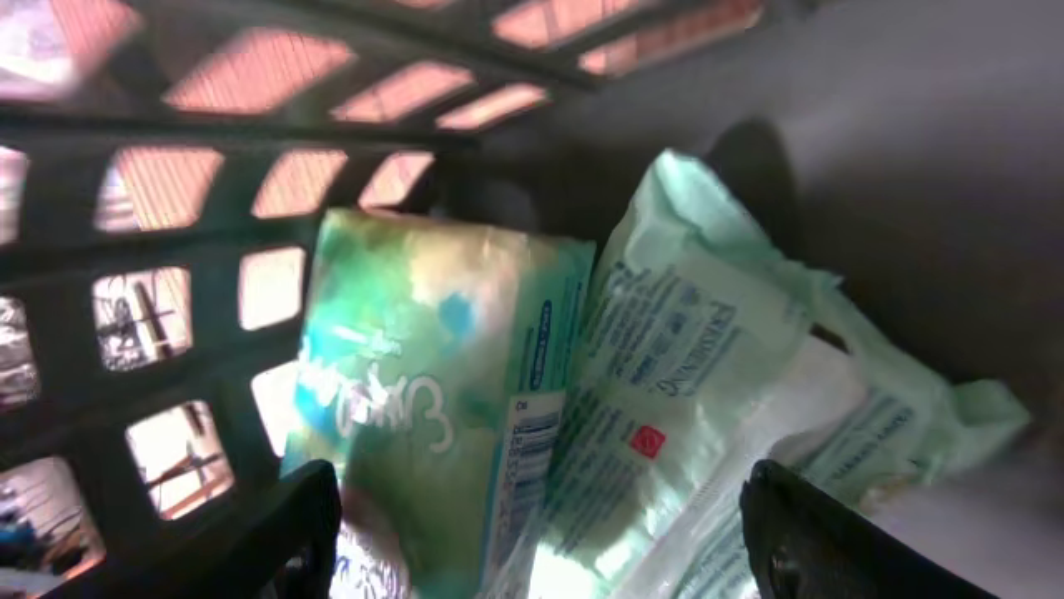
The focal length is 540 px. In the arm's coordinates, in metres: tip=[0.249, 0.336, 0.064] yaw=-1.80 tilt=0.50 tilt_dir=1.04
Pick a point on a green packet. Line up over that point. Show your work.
Green packet: pixel (424, 400)
Where the gripper would land: (531, 491)
Offset right in the image ≈ -0.014 m
Offset up in the image ≈ 0.019 m
Image right, in the arm's axes = (cos(yaw), sin(yaw)) = (cos(-1.80), sin(-1.80)) = (-0.227, -0.974)
Image up, in the arm's axes = (-sin(yaw), cos(yaw)) = (0.974, -0.227)
Move = offset right × image right + offset up × image up = -0.014 × (-0.227, -0.974) + 0.019 × (0.974, -0.227) = (0.022, 0.009) m
New position = tip + move = (0.249, 0.336) + (0.022, 0.009) = (0.271, 0.345) m
Distance to move = √(0.022² + 0.009²) = 0.024 m
Already lined up (within 0.02 m)? 0.024 ≥ 0.02, so no
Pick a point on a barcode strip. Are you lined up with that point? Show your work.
Barcode strip: pixel (529, 458)
Where the gripper would land: (531, 491)
Offset right in the image ≈ 0.002 m
Offset up in the image ≈ 0.010 m
Image right, in the arm's axes = (cos(yaw), sin(yaw)) = (cos(-1.80), sin(-1.80)) = (-0.227, -0.974)
Image up, in the arm's axes = (-sin(yaw), cos(yaw)) = (0.974, -0.227)
Move = offset right × image right + offset up × image up = 0.002 × (-0.227, -0.974) + 0.010 × (0.974, -0.227) = (0.009, -0.004) m
New position = tip + move = (0.249, 0.336) + (0.009, -0.004) = (0.258, 0.332) m
Distance to move = √(0.009² + (-0.004)²) = 0.010 m
Lined up (within 0.02 m)? 0.010 < 0.02, so yes
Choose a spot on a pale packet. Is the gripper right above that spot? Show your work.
Pale packet: pixel (699, 366)
Where the gripper would land: (531, 491)
Offset right in the image ≈ 0.024 m
Offset up in the image ≈ 0.024 m
Image right, in the arm's axes = (cos(yaw), sin(yaw)) = (cos(-1.80), sin(-1.80)) = (-0.227, -0.974)
Image up, in the arm's axes = (-sin(yaw), cos(yaw)) = (0.974, -0.227)
Move = offset right × image right + offset up × image up = 0.024 × (-0.227, -0.974) + 0.024 × (0.974, -0.227) = (0.018, -0.029) m
New position = tip + move = (0.249, 0.336) + (0.018, -0.029) = (0.267, 0.307) m
Distance to move = √(0.018² + (-0.029)²) = 0.034 m
Lined up (within 0.02 m)? 0.034 ≥ 0.02, so no
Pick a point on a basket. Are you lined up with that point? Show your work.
Basket: pixel (185, 218)
Where the gripper would land: (531, 491)
Offset right in the image ≈ -0.052 m
Offset up in the image ≈ 0.046 m
Image right, in the arm's axes = (cos(yaw), sin(yaw)) = (cos(-1.80), sin(-1.80)) = (-0.227, -0.974)
Image up, in the arm's axes = (-sin(yaw), cos(yaw)) = (0.974, -0.227)
Move = offset right × image right + offset up × image up = -0.052 × (-0.227, -0.974) + 0.046 × (0.974, -0.227) = (0.057, 0.040) m
New position = tip + move = (0.249, 0.336) + (0.057, 0.040) = (0.306, 0.376) m
Distance to move = √(0.057² + 0.040²) = 0.070 m
Lined up (within 0.02 m)? 0.070 ≥ 0.02, so no
